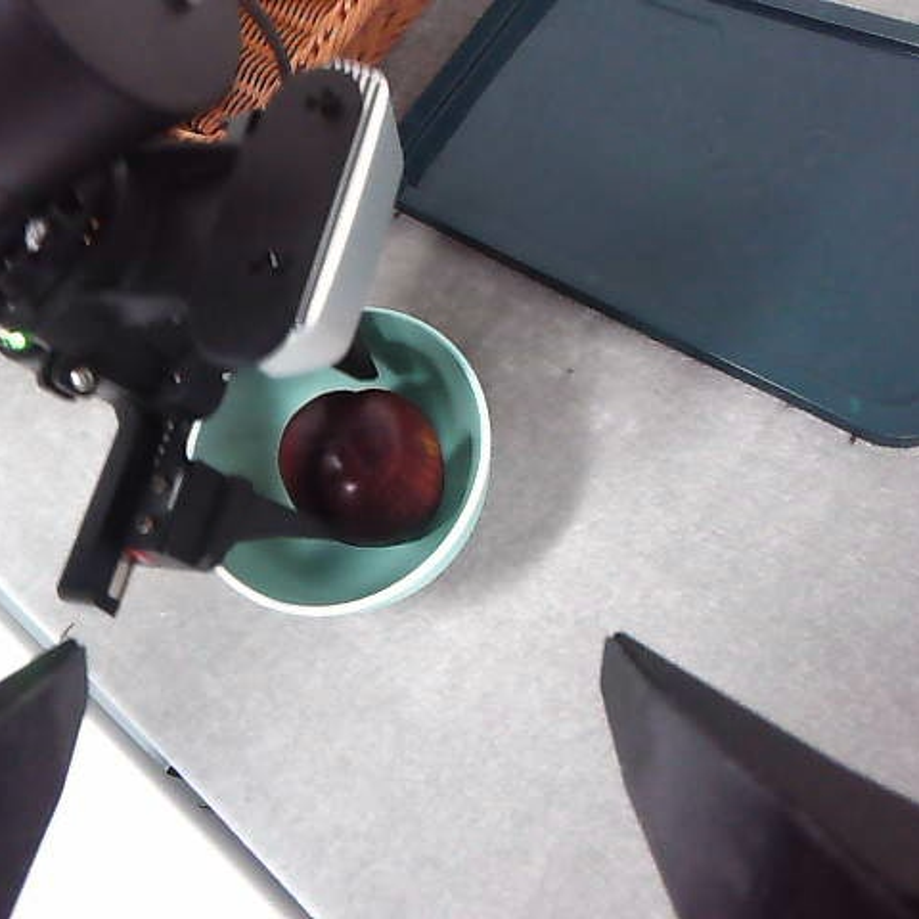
(1) Hooking the green bowl near (293, 575) and towing it rightward across the picture would take it which way, away from the centre or toward the centre?
Solution: toward the centre
(2) Rotate the picture 90 degrees anticlockwise: which edge, bottom or top, is the dark tray near (709, 167) now closer to?
Solution: top
(3) Would the green bowl near (293, 575) have to move leftward in the picture to reach its centre?
Solution: no
